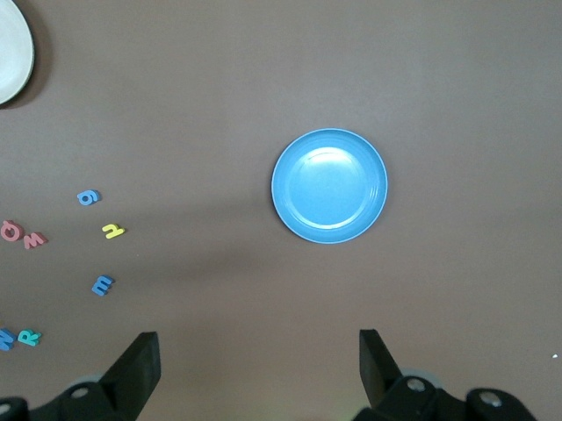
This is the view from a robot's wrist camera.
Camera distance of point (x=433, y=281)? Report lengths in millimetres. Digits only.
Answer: 631
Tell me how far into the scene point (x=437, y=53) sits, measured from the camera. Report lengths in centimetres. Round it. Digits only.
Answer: 56
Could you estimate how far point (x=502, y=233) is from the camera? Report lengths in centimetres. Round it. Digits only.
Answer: 62
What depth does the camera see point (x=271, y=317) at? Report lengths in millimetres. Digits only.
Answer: 640
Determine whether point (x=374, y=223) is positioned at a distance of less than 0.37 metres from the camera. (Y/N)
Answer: N
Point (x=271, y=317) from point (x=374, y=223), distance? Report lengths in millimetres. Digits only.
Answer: 259
